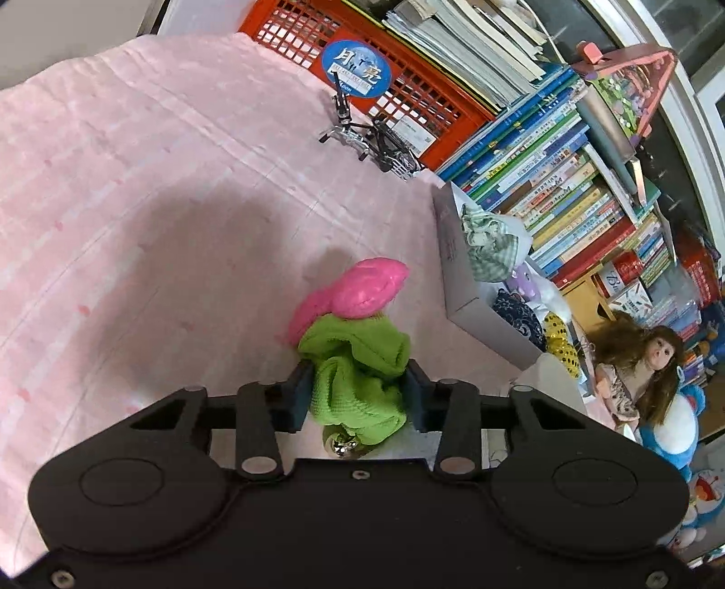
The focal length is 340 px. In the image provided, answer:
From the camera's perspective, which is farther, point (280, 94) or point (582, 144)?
point (582, 144)

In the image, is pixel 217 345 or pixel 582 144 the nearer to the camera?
pixel 217 345

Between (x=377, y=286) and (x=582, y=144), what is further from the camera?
(x=582, y=144)

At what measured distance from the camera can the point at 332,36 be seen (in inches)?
14.93

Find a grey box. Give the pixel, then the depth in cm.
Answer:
[471,290], 27.7 cm

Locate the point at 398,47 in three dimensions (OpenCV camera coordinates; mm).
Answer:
(50, -317, 370)

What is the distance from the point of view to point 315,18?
364 mm

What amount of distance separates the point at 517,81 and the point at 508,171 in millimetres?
171

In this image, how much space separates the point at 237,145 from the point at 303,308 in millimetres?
155

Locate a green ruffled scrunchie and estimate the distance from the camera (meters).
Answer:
[358, 358], 0.137 meters

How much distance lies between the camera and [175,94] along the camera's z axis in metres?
0.224

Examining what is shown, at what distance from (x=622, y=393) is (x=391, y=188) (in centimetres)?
61.5

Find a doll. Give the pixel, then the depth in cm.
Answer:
[635,367], 50.8 cm

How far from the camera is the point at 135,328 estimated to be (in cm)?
12.6

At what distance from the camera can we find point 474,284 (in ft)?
0.911

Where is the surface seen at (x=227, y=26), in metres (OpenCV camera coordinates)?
(-0.187, -0.363, 0.345)

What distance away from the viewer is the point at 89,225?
0.426 feet

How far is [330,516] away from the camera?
0.048m

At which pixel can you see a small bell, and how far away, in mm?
[340,446], 148 mm

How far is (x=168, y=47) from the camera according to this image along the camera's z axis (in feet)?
0.822

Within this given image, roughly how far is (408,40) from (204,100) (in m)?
0.269
